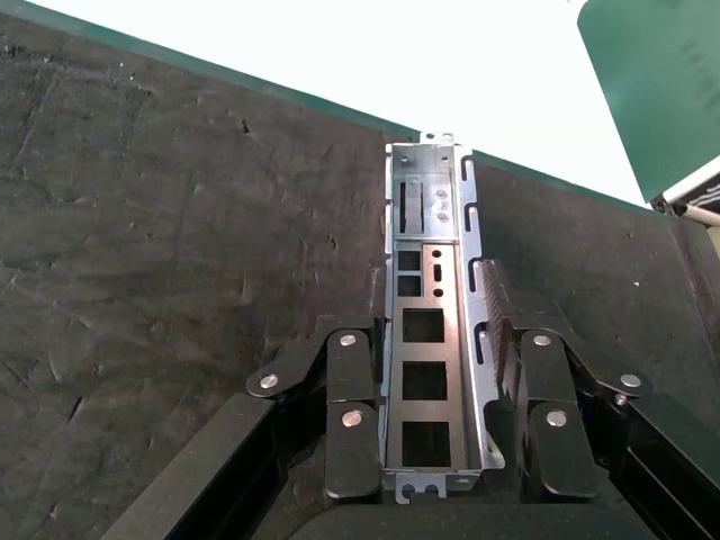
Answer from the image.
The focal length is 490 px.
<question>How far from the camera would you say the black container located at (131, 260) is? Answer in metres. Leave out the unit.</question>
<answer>0.158</answer>
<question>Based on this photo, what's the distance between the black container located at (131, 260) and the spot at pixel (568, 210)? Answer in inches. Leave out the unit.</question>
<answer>8.4</answer>
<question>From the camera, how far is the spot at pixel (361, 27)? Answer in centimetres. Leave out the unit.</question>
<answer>43.2</answer>
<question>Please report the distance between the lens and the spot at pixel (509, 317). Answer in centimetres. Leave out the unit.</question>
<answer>12.7</answer>
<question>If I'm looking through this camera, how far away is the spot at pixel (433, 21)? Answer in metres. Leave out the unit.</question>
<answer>0.502</answer>
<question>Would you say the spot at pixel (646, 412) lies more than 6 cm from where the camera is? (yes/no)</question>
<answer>Yes</answer>
